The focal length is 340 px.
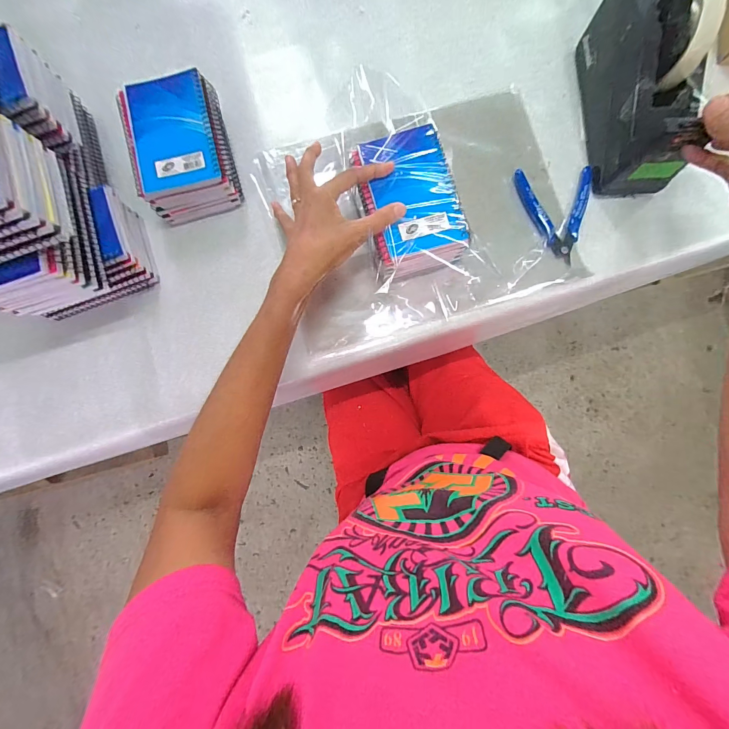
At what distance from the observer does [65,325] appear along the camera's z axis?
1.275 feet

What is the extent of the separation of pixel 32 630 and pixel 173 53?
162.1 cm

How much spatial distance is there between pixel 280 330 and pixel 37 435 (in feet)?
1.018

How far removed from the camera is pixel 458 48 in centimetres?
41.9

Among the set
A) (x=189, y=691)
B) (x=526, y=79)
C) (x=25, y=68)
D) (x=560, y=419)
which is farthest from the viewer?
(x=560, y=419)

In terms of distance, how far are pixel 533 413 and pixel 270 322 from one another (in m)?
0.422

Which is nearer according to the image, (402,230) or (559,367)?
(402,230)

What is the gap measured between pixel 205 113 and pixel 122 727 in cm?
48.2

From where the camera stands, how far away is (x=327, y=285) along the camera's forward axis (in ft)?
1.308

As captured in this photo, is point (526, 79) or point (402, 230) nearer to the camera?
point (402, 230)

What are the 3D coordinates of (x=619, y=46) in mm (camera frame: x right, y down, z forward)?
(259, -323, 348)

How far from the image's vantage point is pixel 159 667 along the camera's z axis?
18.6 cm

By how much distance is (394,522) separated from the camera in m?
0.269

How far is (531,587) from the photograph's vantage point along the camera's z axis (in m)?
0.198

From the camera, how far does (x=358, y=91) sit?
1.363ft

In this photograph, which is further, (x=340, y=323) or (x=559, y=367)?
(x=559, y=367)

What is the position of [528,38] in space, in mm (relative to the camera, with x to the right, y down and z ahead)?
(199, -396, 416)

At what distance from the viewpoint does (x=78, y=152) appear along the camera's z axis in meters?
0.355

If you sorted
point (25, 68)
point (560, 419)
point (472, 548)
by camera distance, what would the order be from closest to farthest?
1. point (472, 548)
2. point (25, 68)
3. point (560, 419)

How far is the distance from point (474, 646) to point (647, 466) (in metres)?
1.237

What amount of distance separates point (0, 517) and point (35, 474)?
101.5 centimetres

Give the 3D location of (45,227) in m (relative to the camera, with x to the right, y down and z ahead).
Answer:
(-0.243, -0.105, 0.262)

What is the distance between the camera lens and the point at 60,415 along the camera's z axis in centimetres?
37.8
